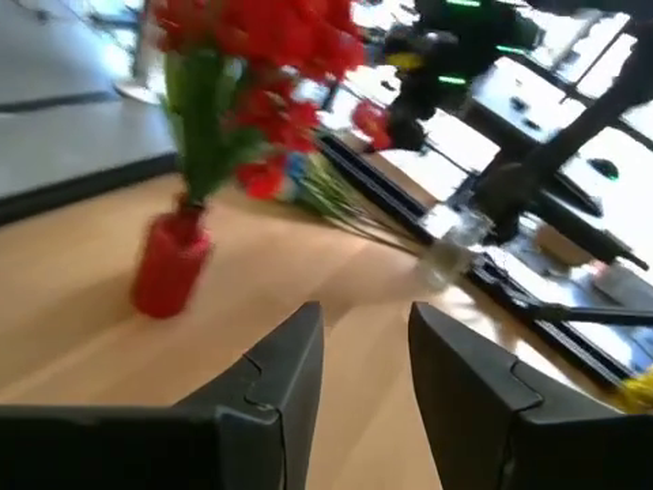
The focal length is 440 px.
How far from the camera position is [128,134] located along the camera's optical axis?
208.6 centimetres

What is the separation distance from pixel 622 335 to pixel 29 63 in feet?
8.490

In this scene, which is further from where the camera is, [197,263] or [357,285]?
[357,285]

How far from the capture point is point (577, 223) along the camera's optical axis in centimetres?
101.6

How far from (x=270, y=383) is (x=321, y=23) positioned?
0.221 metres

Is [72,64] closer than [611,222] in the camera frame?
No

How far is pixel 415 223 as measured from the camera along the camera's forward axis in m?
0.745

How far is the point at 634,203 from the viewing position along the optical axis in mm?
3320

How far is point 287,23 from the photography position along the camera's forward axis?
8.98 inches

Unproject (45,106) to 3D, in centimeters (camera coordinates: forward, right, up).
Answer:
(194.3, -125.2, 61.5)

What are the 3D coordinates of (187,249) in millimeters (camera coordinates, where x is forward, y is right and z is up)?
(371, -118, -4)

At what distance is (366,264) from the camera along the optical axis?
63.3 centimetres

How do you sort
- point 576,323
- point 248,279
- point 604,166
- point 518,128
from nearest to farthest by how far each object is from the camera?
point 248,279
point 576,323
point 518,128
point 604,166

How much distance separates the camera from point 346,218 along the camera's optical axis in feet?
2.253

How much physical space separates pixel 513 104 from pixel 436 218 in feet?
1.796

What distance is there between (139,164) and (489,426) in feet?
1.793

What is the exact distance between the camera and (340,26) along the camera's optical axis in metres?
0.245

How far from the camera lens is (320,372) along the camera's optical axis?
0.094 meters

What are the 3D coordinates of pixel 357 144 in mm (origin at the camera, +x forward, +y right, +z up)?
(863, 59, 195)

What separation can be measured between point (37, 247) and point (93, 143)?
1.746 metres

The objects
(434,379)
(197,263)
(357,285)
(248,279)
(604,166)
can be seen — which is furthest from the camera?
(604,166)

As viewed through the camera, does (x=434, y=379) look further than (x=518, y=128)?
No

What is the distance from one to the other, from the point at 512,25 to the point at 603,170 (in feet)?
4.113
